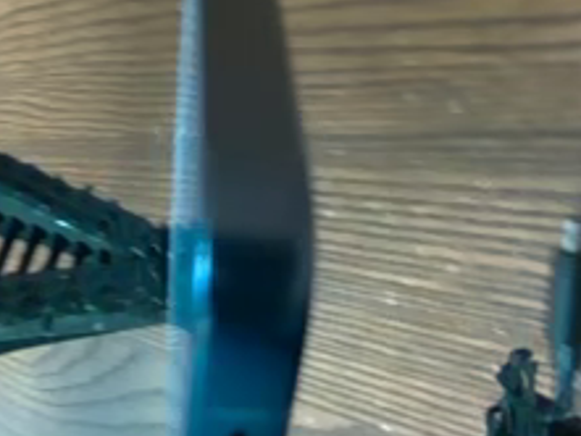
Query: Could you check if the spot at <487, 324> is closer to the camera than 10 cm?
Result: No.
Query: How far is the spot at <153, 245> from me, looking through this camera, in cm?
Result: Roughly 15.6 cm.
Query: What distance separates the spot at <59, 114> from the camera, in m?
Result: Somewhere near 0.360 m.
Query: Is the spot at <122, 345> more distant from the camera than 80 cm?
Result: No.
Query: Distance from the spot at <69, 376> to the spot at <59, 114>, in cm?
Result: Just about 13.4 cm.
